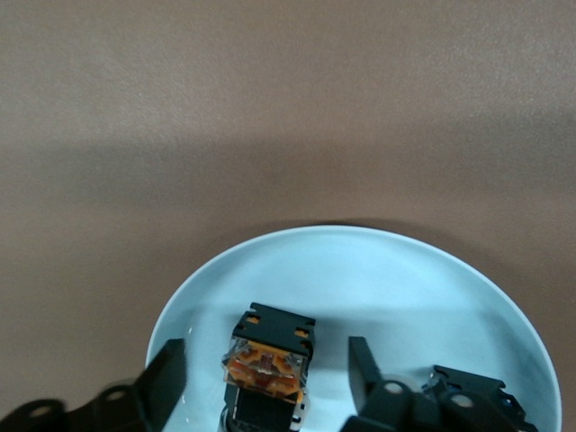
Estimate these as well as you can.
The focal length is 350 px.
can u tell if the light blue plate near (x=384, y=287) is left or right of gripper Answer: Right, as far as I can tell.
